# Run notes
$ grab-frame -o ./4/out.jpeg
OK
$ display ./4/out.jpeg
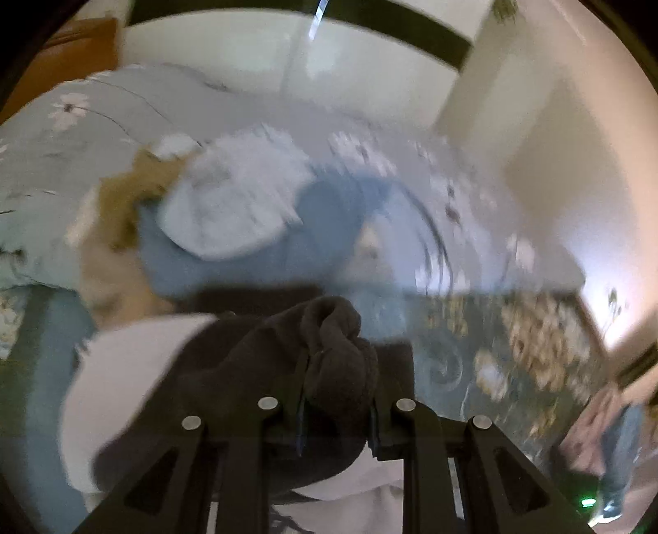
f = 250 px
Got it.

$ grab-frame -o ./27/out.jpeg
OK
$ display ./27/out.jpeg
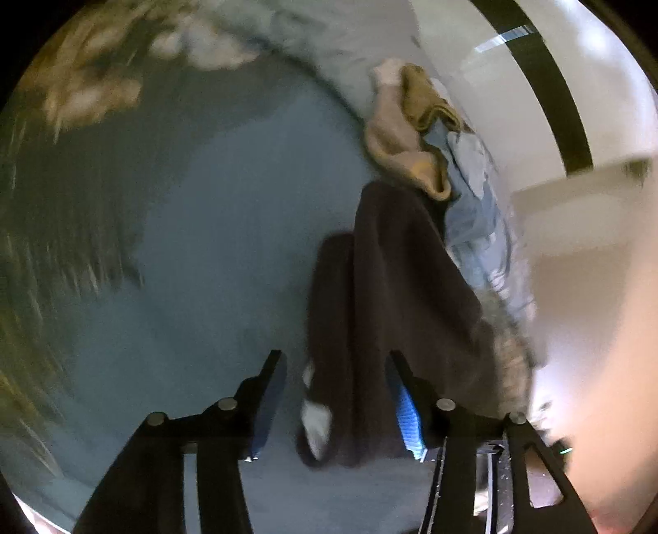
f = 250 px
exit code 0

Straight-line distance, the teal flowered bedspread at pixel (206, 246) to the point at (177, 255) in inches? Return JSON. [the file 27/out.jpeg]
{"value_in": 1.0}
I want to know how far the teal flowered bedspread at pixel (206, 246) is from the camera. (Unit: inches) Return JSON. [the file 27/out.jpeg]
{"value_in": 7.1}
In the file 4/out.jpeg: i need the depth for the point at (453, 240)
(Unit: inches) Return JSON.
{"value_in": 15.1}
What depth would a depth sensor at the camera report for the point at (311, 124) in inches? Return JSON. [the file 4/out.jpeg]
{"value_in": 23.6}
